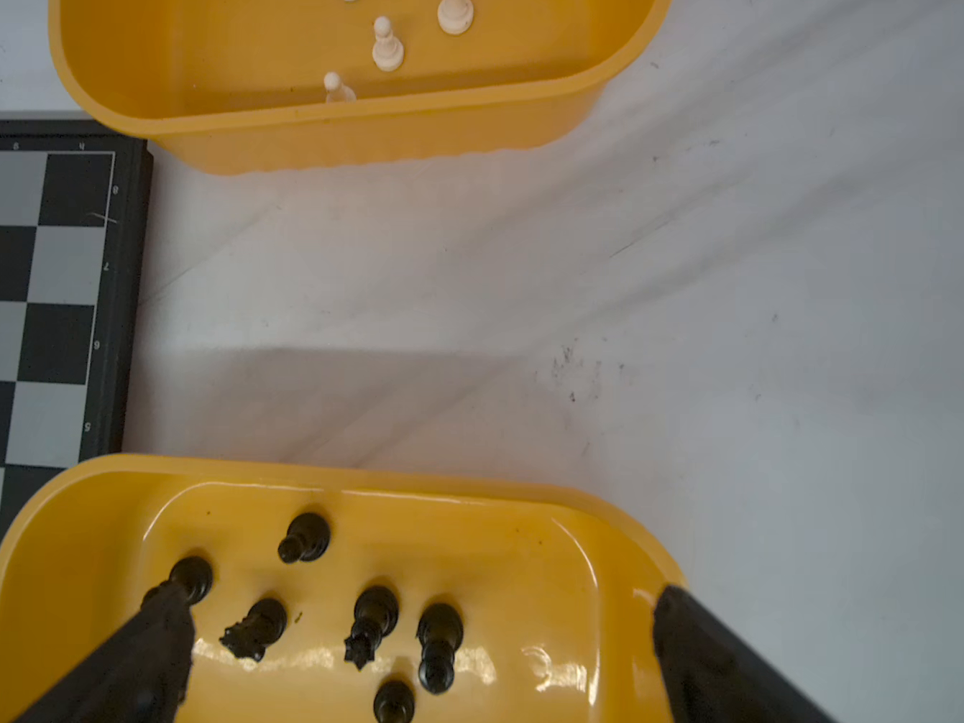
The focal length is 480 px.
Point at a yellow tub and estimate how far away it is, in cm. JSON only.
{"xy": [203, 28], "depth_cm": 25.6}
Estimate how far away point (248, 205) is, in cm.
24.8
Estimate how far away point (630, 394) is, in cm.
22.0
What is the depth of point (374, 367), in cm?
23.3
